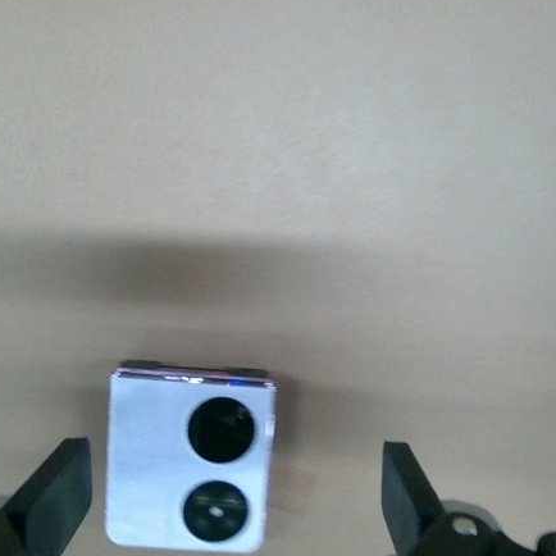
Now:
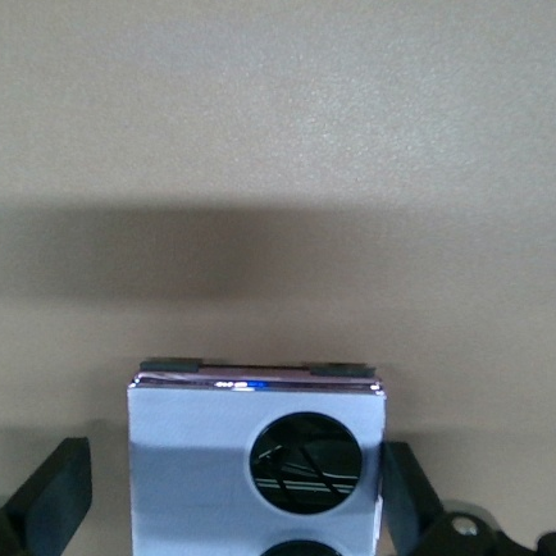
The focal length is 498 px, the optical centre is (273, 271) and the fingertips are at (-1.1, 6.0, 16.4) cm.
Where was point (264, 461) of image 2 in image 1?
[195, 428]
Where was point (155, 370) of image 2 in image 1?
[130, 367]
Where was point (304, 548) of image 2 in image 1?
[217, 486]
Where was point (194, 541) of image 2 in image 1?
[147, 479]
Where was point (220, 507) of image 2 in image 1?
[166, 458]
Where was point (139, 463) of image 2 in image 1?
[114, 427]
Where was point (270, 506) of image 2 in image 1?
[198, 457]
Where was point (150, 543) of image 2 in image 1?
[120, 481]
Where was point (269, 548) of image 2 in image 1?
[195, 485]
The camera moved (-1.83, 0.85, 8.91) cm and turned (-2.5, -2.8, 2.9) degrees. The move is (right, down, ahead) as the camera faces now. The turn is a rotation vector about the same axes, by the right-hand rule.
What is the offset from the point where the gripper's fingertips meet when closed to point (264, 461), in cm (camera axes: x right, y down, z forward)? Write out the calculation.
Match in image 1: (195, 428)
Lens distortion: small
Without the rotation = (195, 428) rotated by (2.5, 2.8, -2.9) degrees = (228, 407)
Shift in y = 407 - 461 = -54 px
Pixels from centre = 407 - 271 = 136 px
Depth = (focal length · move down - pixels from centre · move ahead) / shift = (498 · 0.85 - 136 · 8.91) / (-54) = (423.3 - 1211.76) / (-54) = -788.46 / (-54) = 14.6 cm
Right of the camera = (x - centre x) · depth / focal length = (264 - 273) · 14.6 / 498 = -0.3 cm
Down from the camera = (y - centre y) · depth / focal length = (461 - 271) · 14.6 / 498 = 5.6 cm
Offset = (right, down, depth) - fingertips = (-0.3, 5.6, 14.6) - (-1.1, 6.0, 16.4) = (0.8, -0.4, -1.8) cm
Between the fingers? yes
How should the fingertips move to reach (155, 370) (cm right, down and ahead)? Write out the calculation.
Match in image 1: (130, 367)
Lens distortion: small
Without the rotation = (130, 367) rotated by (2.5, 2.8, -2.9) degrees = (161, 350)
Shift in y = 350 - 370 = -20 px
Pixels from centre = 350 - 271 = 79 px
Depth = (focal length · move down - pixels from centre · move ahead) / shift = (498 · 0.85 - 79 · 8.91) / (-20) = (423.3 - 703.89) / (-20) = -280.59 / (-20) = 14.0 cm
Right of the camera = (x - centre x) · depth / focal length = (155 - 273) · 14.0 / 498 = -3.3 cm
Down from the camera = (y - centre y) · depth / focal length = (370 - 271) · 14.0 / 498 = 2.8 cm
Offset = (right, down, depth) - fingertips = (-3.3, 2.8, 14.0) - (-1.1, 6.0, 16.4) = (-2.2, -3.2, -2.4) cm
Between the fingers? no
